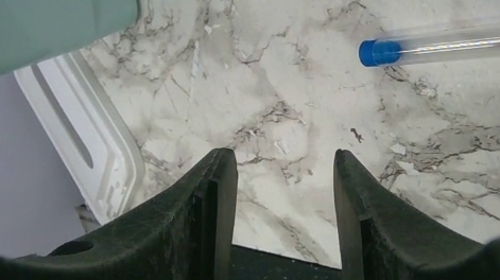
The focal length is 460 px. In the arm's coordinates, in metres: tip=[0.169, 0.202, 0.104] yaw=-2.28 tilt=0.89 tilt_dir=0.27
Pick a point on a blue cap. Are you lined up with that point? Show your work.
Blue cap: at (380, 51)
Where the gripper would land if lowered vertically: (433, 83)
Offset right in the picture: about -0.022 m
Offset up in the picture: about 0.013 m
Picture right, in the arm's axes = (cos(yaw), sin(yaw)) = (cos(-2.28), sin(-2.28)) = (-0.651, -0.759)
Picture up, in the arm's axes = (-sin(yaw), cos(yaw)) = (0.759, -0.651)
Move = offset right * picture right + offset up * picture up = -0.022 * (-0.651, -0.759) + 0.013 * (0.759, -0.651) = (0.024, 0.008) m
Target = tip + move = (0.169, 0.202) + (0.024, 0.008) = (0.193, 0.210) m
Length of the move = sqrt(0.024^2 + 0.008^2) = 0.025 m
Lined up (within 0.02 m)? 0.025 >= 0.02, so no
